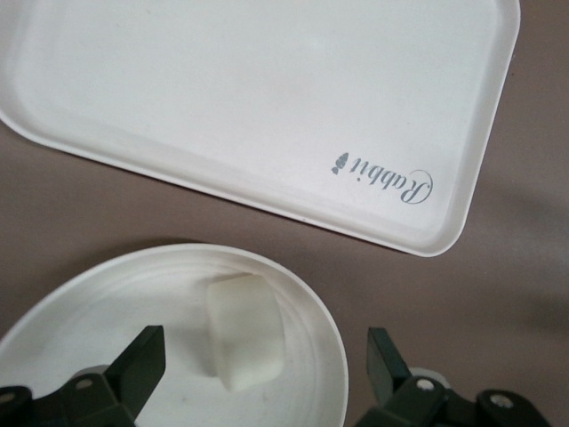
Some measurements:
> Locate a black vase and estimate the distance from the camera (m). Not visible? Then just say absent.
absent
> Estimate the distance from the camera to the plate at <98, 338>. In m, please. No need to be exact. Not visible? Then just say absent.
The depth is 0.19 meters.
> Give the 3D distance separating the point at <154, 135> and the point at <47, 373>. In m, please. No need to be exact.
Estimated: 0.14 meters.
